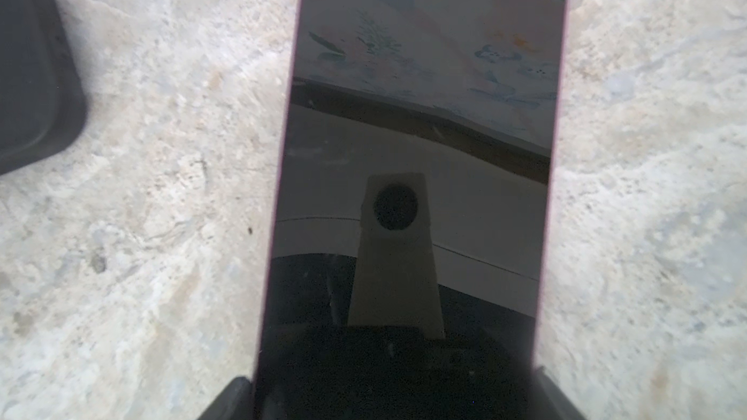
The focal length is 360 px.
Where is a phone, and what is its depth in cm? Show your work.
Position in the image: (395, 371)
Edges: (280, 168), (547, 193)
Size in the image = sqrt((547 - 280)^2 + (193 - 168)^2) = 268 px
Physical size: about 7.1 cm
Depth = focal length * physical size / size in the image = 360 * 7.1 / 268 = 9.5 cm
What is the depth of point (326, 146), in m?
0.096
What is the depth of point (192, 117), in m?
0.106
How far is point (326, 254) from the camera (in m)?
0.095
